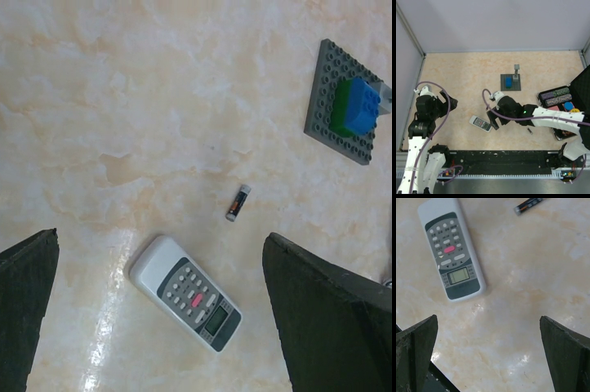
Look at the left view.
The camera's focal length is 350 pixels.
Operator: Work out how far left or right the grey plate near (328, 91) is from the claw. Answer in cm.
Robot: 21.6 to the right
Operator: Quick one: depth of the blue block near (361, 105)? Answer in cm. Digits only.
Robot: 41.4
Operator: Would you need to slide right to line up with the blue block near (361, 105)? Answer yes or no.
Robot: yes
